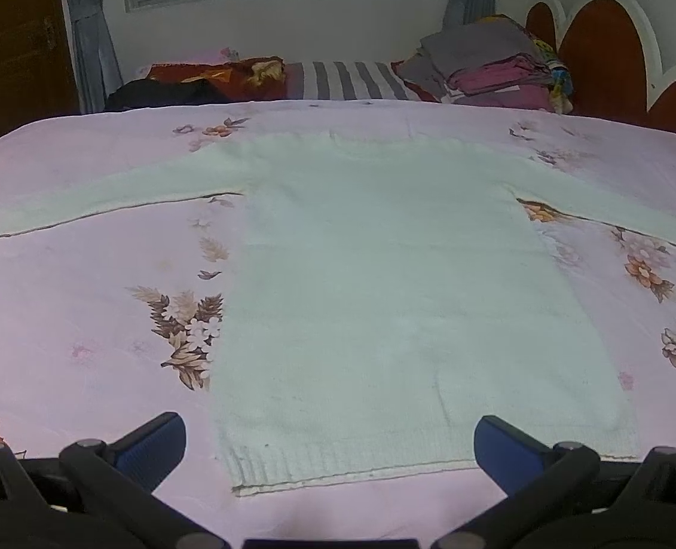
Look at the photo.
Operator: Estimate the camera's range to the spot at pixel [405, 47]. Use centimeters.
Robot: about 202.7 centimetres
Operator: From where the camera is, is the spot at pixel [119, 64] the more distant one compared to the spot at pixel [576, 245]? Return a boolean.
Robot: true
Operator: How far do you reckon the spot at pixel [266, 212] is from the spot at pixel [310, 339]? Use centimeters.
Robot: about 20.2 centimetres
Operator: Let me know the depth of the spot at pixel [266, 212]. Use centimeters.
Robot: about 51.5 centimetres
